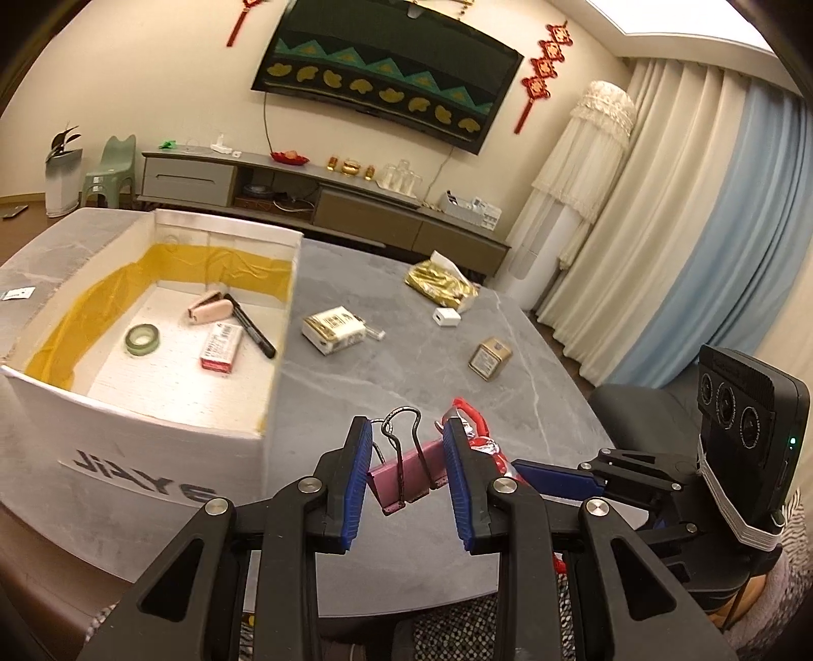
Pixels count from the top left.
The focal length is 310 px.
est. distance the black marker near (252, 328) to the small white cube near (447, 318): 34 cm
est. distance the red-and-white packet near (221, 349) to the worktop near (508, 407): 40 cm
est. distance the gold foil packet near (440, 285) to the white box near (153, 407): 55 cm
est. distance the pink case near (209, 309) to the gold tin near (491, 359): 41 cm
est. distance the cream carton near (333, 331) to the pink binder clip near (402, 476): 31 cm
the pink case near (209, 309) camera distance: 34 cm
